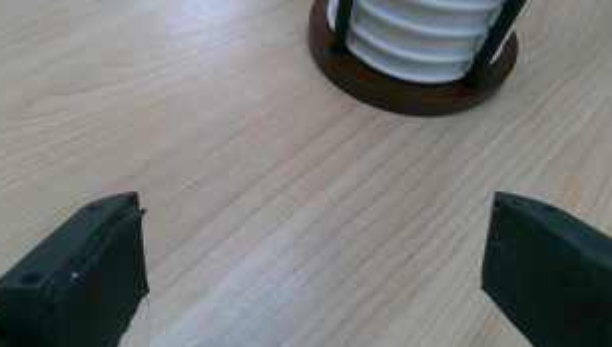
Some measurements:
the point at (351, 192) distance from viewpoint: 18.4 centimeters
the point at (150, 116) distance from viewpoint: 19.7 centimeters
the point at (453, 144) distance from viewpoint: 20.4 centimeters
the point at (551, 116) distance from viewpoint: 22.0 centimeters
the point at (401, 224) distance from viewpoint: 17.7 centimeters
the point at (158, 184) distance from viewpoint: 17.6 centimeters
